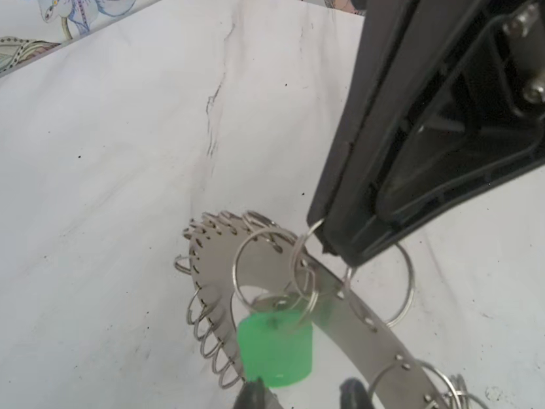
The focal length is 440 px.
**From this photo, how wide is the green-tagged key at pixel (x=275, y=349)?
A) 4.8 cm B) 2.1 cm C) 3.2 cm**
B

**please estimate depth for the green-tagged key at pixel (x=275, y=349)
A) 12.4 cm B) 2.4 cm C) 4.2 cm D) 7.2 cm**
A

